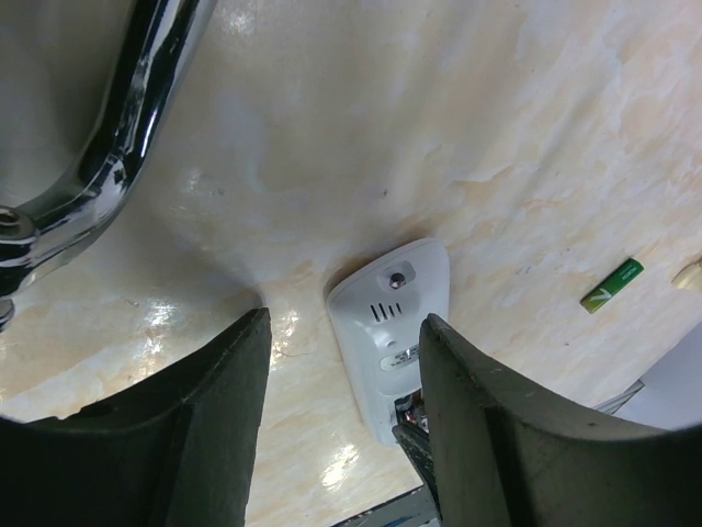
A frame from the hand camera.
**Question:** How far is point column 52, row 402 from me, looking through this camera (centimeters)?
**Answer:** It's about 12.9 cm away.

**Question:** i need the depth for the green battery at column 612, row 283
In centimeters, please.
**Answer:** Maybe 30.6 cm.

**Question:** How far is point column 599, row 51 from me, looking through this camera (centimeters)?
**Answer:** Point column 599, row 51 sits about 15.1 cm away.

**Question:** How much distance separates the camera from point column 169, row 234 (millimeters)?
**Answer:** It's roughly 112 mm from the lens.

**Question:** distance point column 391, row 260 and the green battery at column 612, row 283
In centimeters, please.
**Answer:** approx 21.4 cm

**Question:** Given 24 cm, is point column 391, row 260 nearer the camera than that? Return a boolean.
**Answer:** True

